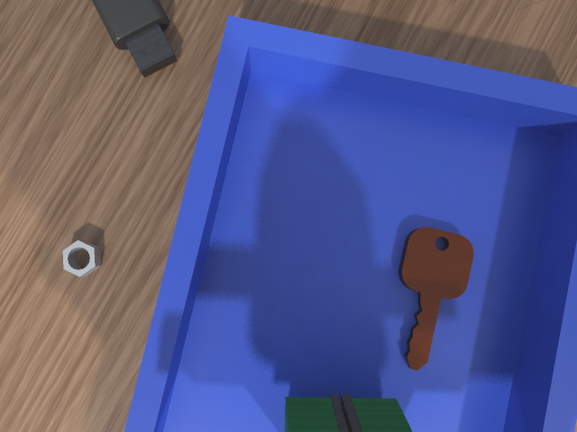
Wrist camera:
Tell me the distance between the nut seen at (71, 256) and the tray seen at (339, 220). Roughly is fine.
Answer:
approx. 3 in
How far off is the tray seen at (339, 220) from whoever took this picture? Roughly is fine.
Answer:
approx. 5 in
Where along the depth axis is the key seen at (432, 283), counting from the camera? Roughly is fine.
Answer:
approx. 5 in
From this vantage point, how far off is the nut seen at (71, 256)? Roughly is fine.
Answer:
approx. 5 in
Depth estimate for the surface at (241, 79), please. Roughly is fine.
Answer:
approx. 5 in
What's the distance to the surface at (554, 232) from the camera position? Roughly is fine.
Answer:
approx. 5 in
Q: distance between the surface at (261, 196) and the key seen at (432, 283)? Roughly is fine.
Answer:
approx. 2 in
